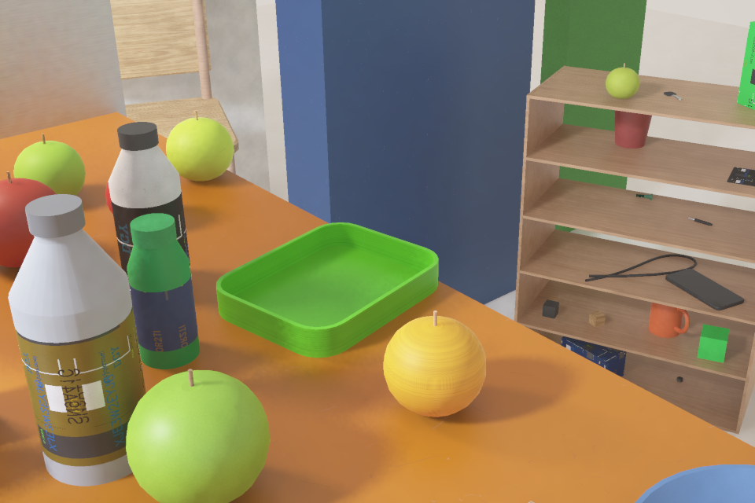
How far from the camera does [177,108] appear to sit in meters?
2.554

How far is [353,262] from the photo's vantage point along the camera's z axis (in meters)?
0.811

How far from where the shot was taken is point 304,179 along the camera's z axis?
2.067 metres

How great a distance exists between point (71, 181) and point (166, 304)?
1.060 feet

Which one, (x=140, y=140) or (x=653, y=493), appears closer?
(x=653, y=493)

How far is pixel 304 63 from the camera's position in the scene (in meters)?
1.931

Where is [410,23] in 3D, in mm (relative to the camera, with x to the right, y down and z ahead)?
(71, -483, 1990)

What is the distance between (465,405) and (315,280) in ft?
0.727

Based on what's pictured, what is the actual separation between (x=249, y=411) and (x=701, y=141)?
3341mm

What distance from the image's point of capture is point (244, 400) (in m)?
0.529

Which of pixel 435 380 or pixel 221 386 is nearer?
pixel 221 386

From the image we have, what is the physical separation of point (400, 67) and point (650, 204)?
62.1 centimetres

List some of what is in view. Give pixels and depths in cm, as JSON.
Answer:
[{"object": "tray", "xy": [327, 288], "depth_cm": 77.1}]

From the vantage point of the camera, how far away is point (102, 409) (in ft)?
1.787

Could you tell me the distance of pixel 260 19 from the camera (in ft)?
18.029

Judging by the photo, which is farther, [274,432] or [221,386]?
[274,432]

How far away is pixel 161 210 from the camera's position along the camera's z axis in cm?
73.5

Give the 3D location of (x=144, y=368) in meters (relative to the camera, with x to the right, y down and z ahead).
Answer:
(-0.167, 0.084, 0.676)
